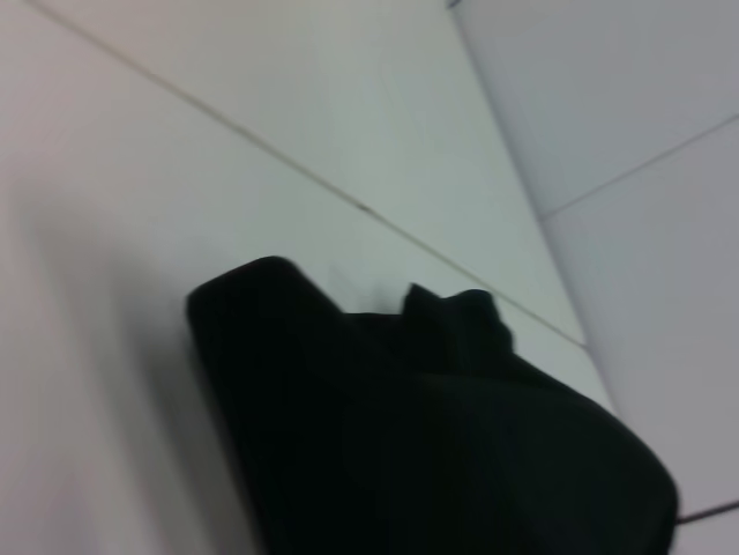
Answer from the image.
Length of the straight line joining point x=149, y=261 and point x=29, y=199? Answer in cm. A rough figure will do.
5
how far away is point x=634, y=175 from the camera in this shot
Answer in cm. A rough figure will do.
81
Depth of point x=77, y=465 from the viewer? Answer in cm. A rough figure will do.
19
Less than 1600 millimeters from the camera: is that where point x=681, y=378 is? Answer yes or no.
Yes
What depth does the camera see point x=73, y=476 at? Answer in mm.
190
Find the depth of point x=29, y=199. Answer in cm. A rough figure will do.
22
